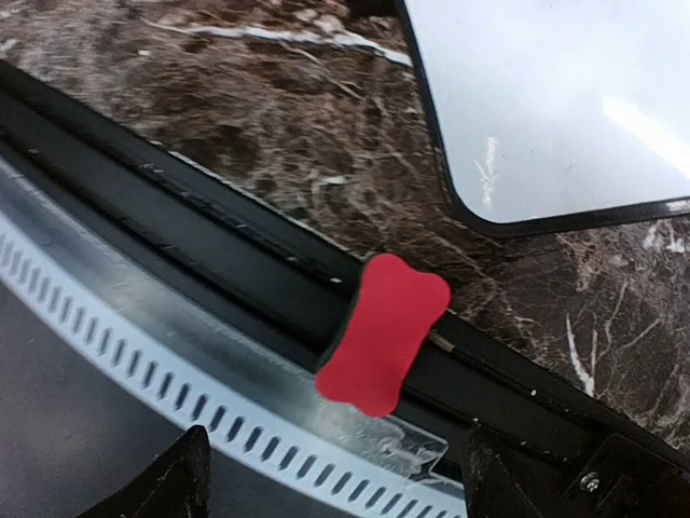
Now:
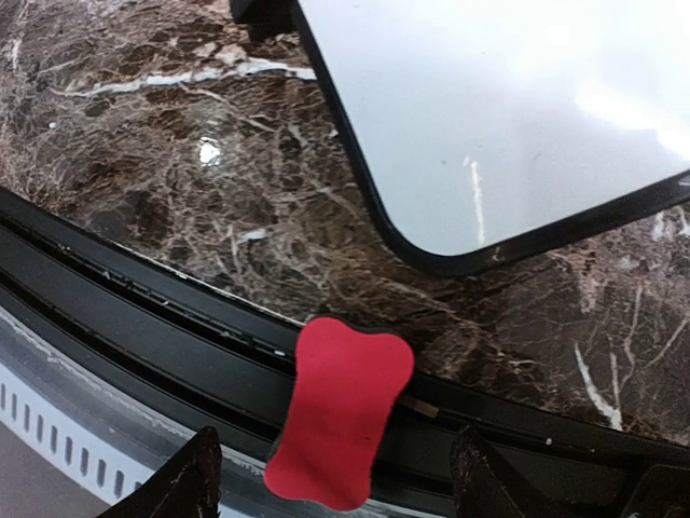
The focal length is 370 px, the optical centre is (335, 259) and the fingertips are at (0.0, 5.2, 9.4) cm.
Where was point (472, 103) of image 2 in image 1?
[532, 120]
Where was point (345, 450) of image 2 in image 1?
[385, 364]
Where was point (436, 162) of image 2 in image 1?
[498, 155]
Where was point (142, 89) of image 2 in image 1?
[243, 37]
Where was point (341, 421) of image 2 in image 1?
[386, 339]
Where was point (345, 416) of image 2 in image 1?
[390, 335]
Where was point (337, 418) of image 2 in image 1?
[383, 336]
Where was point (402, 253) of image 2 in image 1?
[460, 214]
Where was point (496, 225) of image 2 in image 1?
[532, 207]
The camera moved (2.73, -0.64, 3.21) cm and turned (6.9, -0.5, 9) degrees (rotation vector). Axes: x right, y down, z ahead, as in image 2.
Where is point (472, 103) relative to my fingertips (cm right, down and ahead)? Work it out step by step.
Same point in image 1: (532, 120)
Lens distortion: too large to triangulate
Depth by eye: about 7.8 cm
Right of the camera: about 3.2 cm
Down from the camera: about -3.7 cm
Offset = (right, down, depth) - fingertips = (3.2, -3.7, 7.8) - (0.0, 5.2, 9.4) = (3.2, -8.9, -1.6) cm
Between the fingers? no
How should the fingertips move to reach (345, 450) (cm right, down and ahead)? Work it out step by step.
Same point in image 1: (385, 364)
Lens distortion: noticeable, but triangulation still works here
Corrected for the turn = (385, 364) rotated by (-6.9, 0.5, -9) degrees = (411, 404)
Disparity in x = 411 - 345 = 66 px
Pixels from centre = 411 - 335 = 76 px
Depth = (focal length * move right - pixels from centre * move ahead) / disparity = (370 * 2.73 - 76 * 3.21) / 66 = (1010.1 - 243.96) / 66 = 766.14 / 66 = 11.6 cm
Right of the camera: about 0.4 cm
Down from the camera: about 6.6 cm
Offset = (right, down, depth) - fingertips = (0.4, 6.6, 11.6) - (0.0, 5.2, 9.4) = (0.4, 1.4, 2.2) cm
Between the fingers? no
